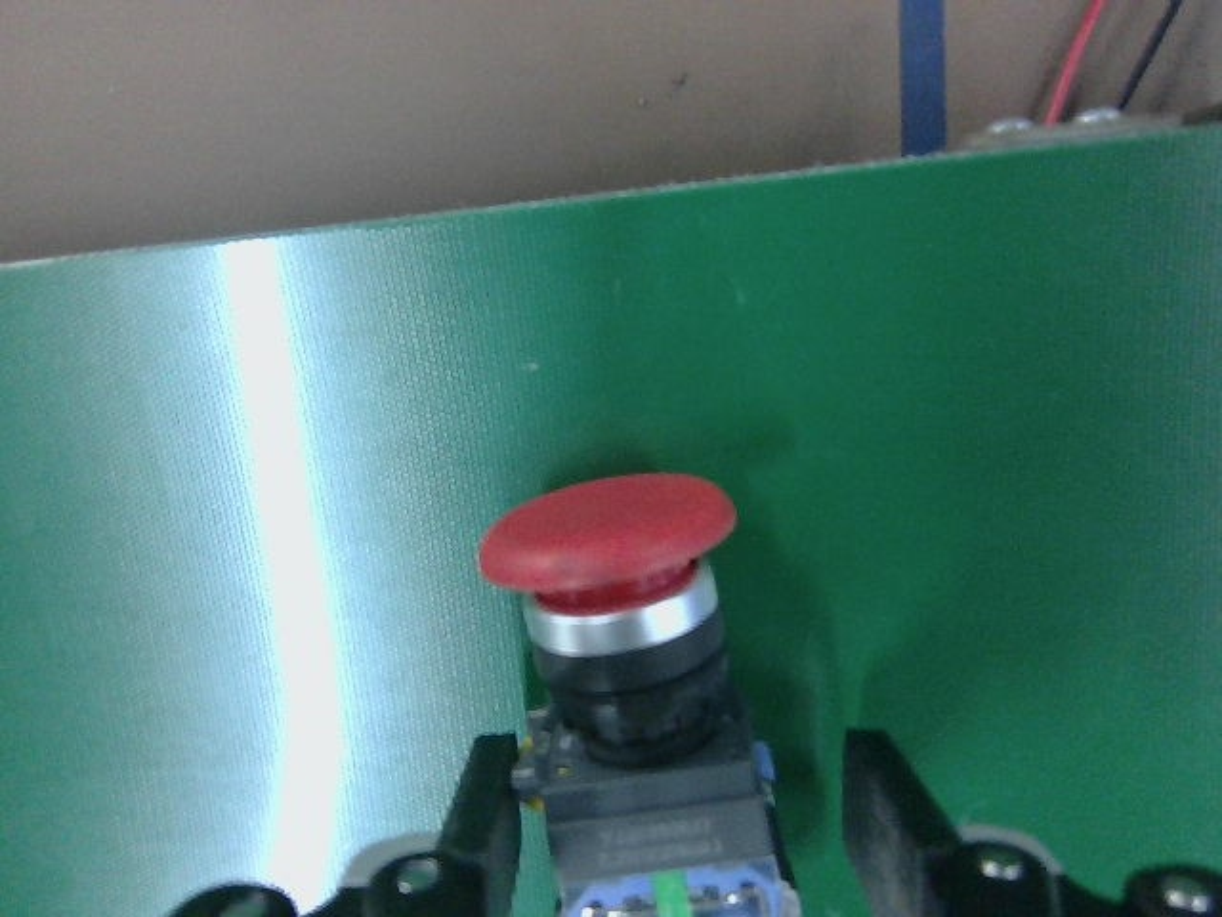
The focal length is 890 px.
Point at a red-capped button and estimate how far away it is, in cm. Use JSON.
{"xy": [592, 545], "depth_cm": 12.3}
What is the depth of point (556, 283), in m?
0.147
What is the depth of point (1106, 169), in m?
0.139
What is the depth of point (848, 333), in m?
0.146
